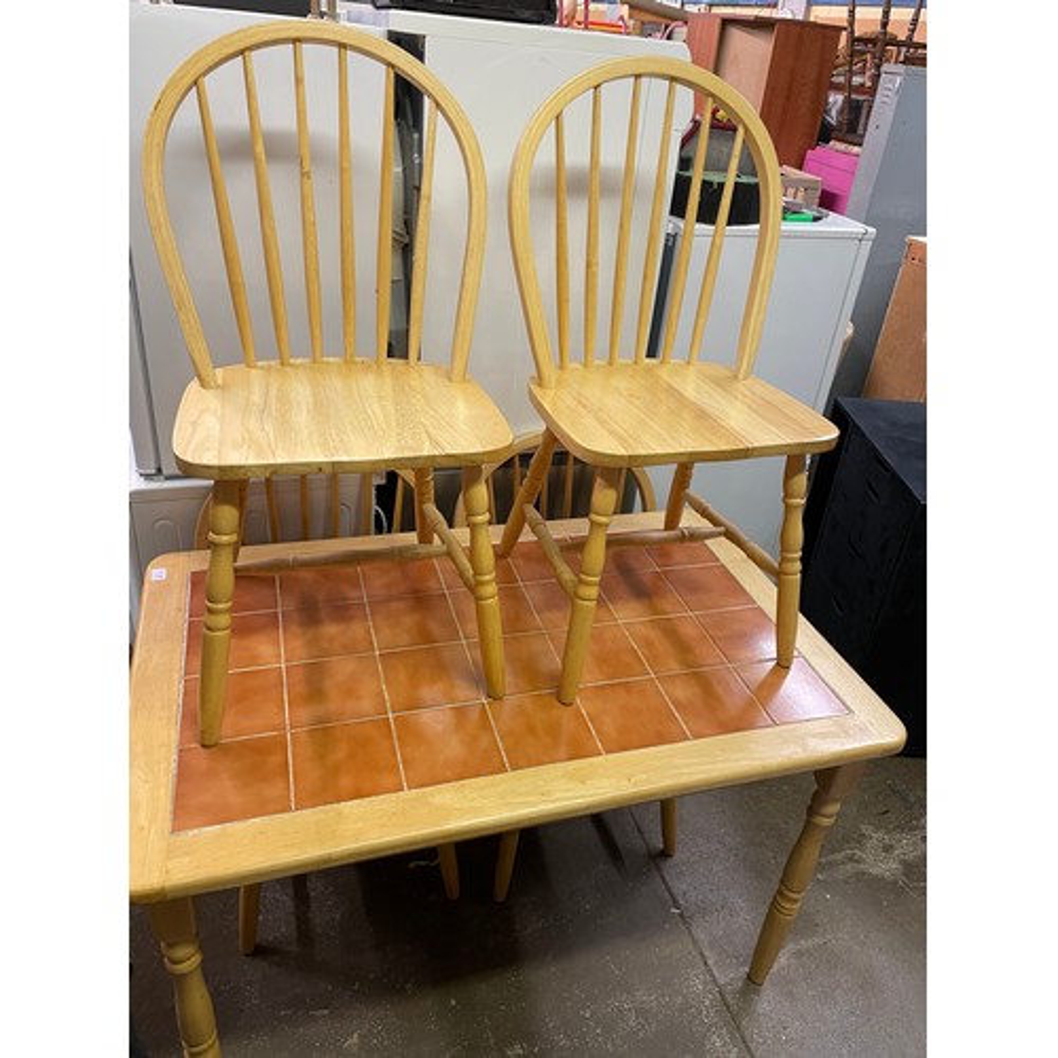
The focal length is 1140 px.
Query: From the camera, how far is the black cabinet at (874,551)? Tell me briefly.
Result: Along the camera's viewing axis, the black cabinet at (874,551) is 223 centimeters out.
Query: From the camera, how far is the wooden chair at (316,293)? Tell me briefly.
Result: Along the camera's viewing axis, the wooden chair at (316,293) is 164 centimeters out.
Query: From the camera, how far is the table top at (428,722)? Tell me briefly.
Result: Along the camera's viewing axis, the table top at (428,722) is 152 centimeters out.
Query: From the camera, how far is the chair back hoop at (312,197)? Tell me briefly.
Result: Along the camera's viewing axis, the chair back hoop at (312,197) is 164 centimeters out.
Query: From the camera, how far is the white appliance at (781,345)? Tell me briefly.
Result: Along the camera's viewing axis, the white appliance at (781,345) is 227 centimeters out.
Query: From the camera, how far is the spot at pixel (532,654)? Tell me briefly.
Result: Along the camera's viewing axis, the spot at pixel (532,654) is 165 centimeters out.
